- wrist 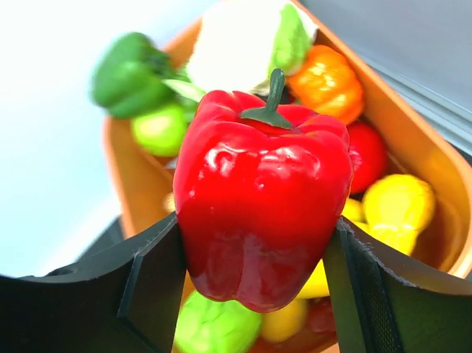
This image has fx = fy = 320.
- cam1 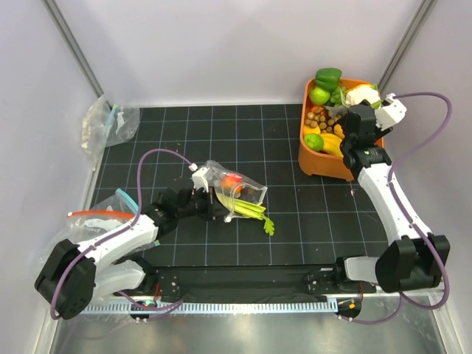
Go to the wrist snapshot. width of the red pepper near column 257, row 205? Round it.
0.06 metres
